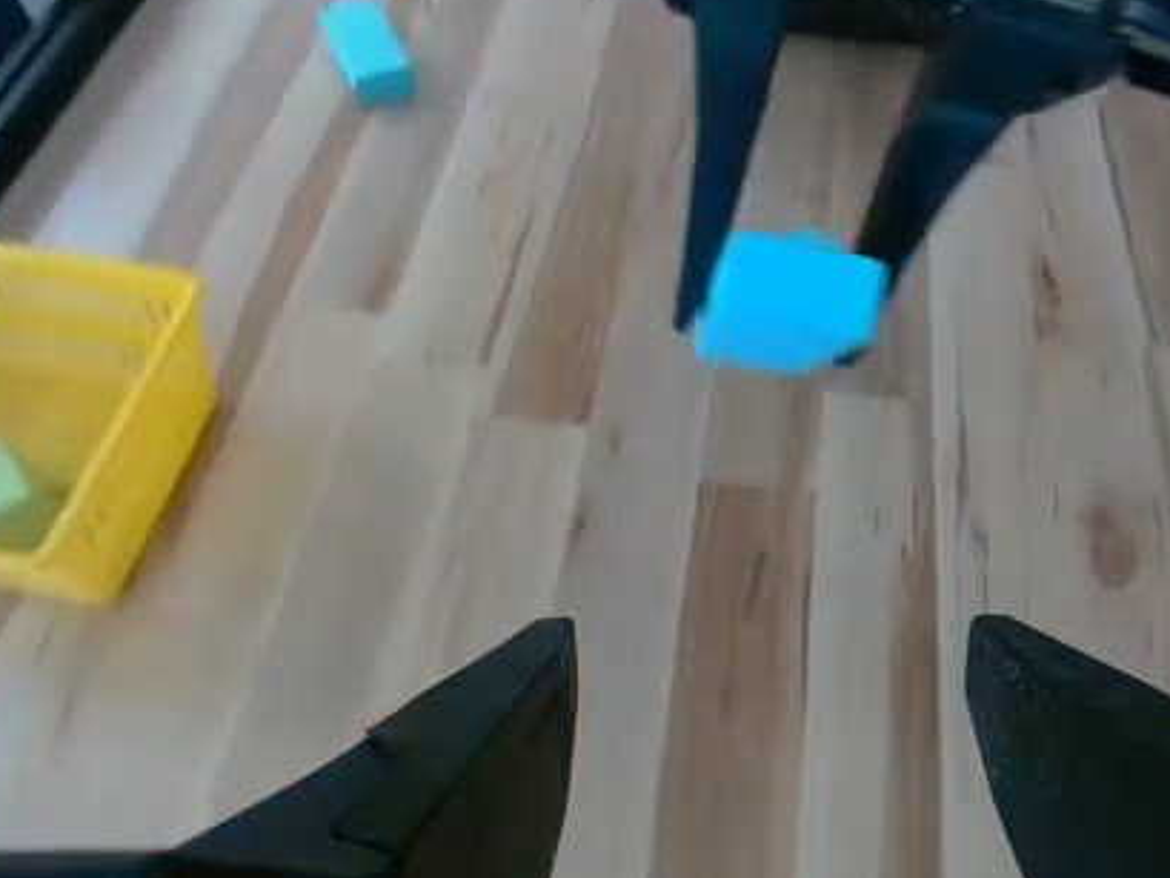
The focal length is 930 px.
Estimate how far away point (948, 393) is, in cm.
37.6
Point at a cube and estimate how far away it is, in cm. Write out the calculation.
Pixel: (793, 293)
Edges: (709, 283), (876, 325)
Span in pixels = √((876 - 709)² + (325 - 283)²) = 172 px
Physical span ≈ 3.2 cm
Distance = focal length · physical span / span in pixels = 930 · 3.2 / 172 = 17.3 cm
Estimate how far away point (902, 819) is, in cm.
28.8
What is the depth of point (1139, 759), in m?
0.073
